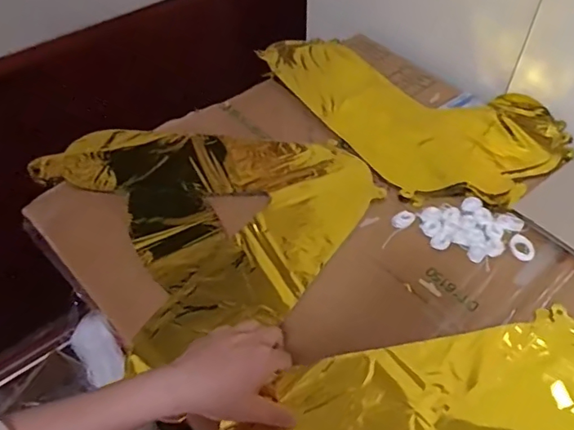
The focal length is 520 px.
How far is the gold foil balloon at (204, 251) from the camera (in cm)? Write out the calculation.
Opposite edges: (32, 179), (375, 179)
True size ~ 40.3 cm
Size in the image = 375 - 32 = 343 px
Depth = focal length * true size / size in the image = 520 * 40.3 / 343 = 61.1 cm
